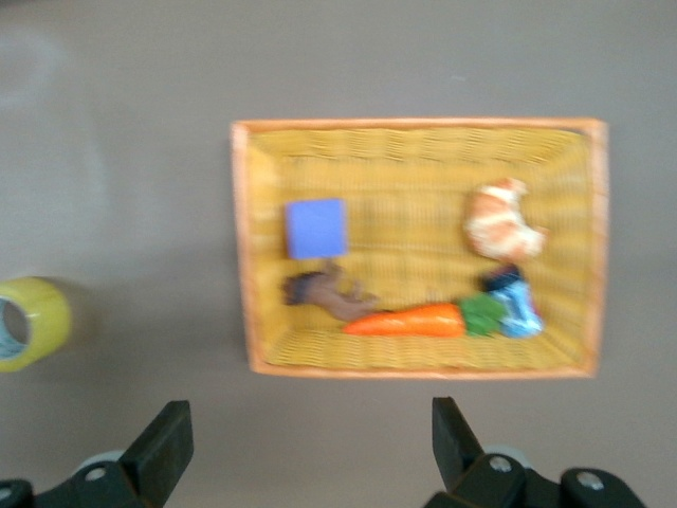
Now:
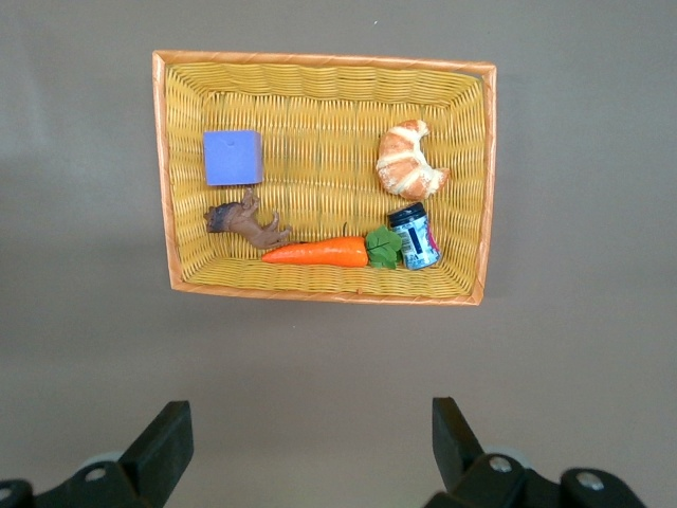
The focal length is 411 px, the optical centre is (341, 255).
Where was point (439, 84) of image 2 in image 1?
[537, 141]
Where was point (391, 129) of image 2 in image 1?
[483, 189]
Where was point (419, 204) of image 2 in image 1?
[514, 266]
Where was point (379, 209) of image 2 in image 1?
[469, 272]
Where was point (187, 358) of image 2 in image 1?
[262, 440]
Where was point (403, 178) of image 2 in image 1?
[500, 241]
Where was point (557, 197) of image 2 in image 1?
[662, 251]
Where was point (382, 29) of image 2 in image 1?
[467, 84]
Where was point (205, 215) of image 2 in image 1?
[283, 286]
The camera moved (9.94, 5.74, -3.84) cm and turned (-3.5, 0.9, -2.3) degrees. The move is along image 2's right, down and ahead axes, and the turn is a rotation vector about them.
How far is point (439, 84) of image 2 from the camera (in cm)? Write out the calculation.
In image 1: (537, 141)
Lens distortion: small
Corrected for the turn = (537, 141) rotated by (3.5, -0.9, 2.3) degrees = (538, 122)
Parallax in x = 538 − 439 = 99 px
Pixels from centre = 538 − 341 = 197 px
Depth = (focal length × move right − pixels from centre × move ahead) / parallax = (411 × 9.94 − 197 × (-3.84)) / 99 = (4085.34 − (-756.48)) / 99 = 4841.82 / 99 = 48.9 cm
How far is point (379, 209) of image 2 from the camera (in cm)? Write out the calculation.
In image 1: (469, 272)
Lens distortion: small
Corrected for the turn = (469, 272) rotated by (3.5, -0.9, 2.3) degrees = (462, 252)
Parallax in x = 462 − 379 = 83 px
Pixels from centre = 462 − 341 = 121 px
Depth = (focal length × move right − pixels from centre × move ahead) / parallax = (411 × 9.94 − 121 × (-3.84)) / 83 = (4085.34 − (-464.64)) / 83 = 4549.98 / 83 = 54.8 cm
